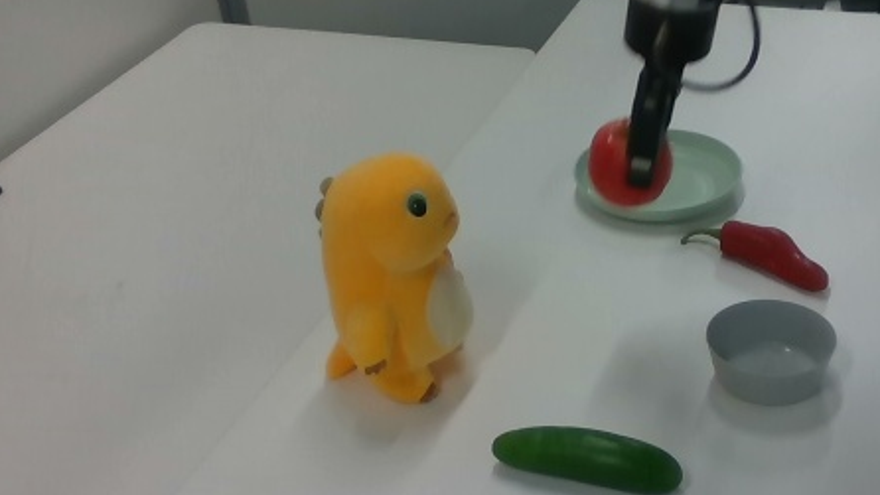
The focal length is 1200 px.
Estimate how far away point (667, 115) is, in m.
1.025
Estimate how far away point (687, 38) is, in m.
0.972
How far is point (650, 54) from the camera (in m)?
0.986
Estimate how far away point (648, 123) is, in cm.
99.4
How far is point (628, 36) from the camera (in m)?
0.998
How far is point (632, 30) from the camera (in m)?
0.990
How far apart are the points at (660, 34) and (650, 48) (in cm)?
1.5
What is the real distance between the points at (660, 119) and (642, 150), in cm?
4.1
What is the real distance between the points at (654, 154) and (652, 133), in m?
0.023
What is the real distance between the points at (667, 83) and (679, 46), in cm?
3.5
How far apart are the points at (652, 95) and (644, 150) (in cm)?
5.0
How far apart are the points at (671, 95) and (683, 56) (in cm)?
4.6
